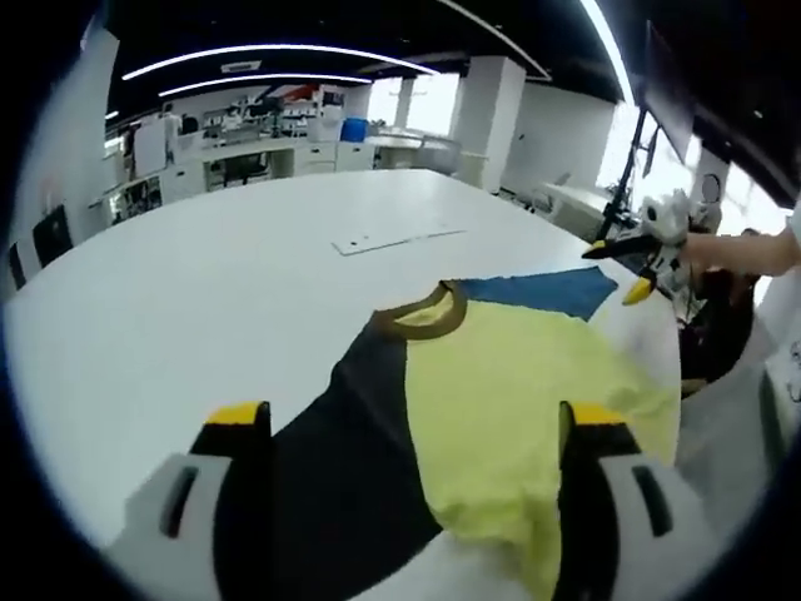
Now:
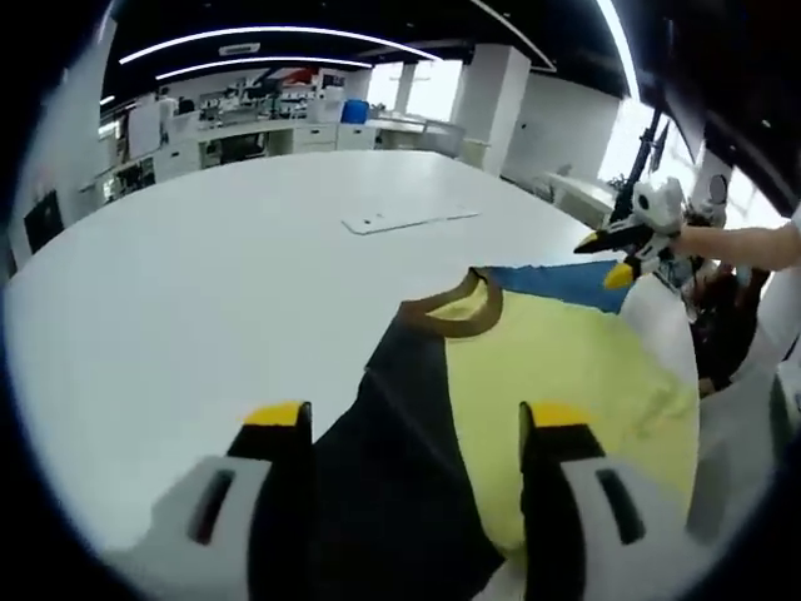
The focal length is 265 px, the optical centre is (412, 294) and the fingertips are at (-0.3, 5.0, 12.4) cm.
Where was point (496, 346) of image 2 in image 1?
[454, 347]
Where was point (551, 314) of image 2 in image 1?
[515, 320]
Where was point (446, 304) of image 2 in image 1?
[413, 312]
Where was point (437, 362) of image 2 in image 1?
[399, 361]
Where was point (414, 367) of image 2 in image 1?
[380, 365]
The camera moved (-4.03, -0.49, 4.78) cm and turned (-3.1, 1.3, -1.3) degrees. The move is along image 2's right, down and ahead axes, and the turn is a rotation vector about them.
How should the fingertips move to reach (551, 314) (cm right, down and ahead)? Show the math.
Same point in image 1: (515, 320)
Lens distortion: too large to triangulate
Estimated depth ≈ 28.9 cm
Right of the camera ≈ 16.9 cm
Down from the camera ≈ 2.5 cm
From the fingertips = (right, down, depth) - fingertips = (16.9, 2.5, 28.9) - (-0.3, 5.0, 12.4) = (17.2, -2.5, 16.5) cm
Between the fingers? no
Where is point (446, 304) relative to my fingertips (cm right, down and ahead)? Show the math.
Same point in image 1: (413, 312)
Lens distortion: small
With the camera's turn undone = (413, 312) rotated by (3.1, -1.3, 1.3) degrees = (407, 298)
Parallax in x = 407 - 446 = -39 px
Pixels from centre = 407 - 412 = -5 px
Depth = (focal length · move right - pixels from centre · move ahead) / parallax = (265 · (-4.03) - (-5) · 4.78) / (-39) = (-1067.95 - (-23.9)) / (-39) = -1044.05 / (-39) = 26.8 cm
Right of the camera = (x - centre x) · depth / focal length = (446 - 412) · 26.8 / 265 = 3.4 cm
Down from the camera = (y - centre y) · depth / focal length = (304 - 294) · 26.8 / 265 = 1.0 cm
From the fingertips = (right, down, depth) - fingertips = (3.4, 1.0, 26.8) - (-0.3, 5.0, 12.4) = (3.7, -4.0, 14.4) cm
Between the fingers? no
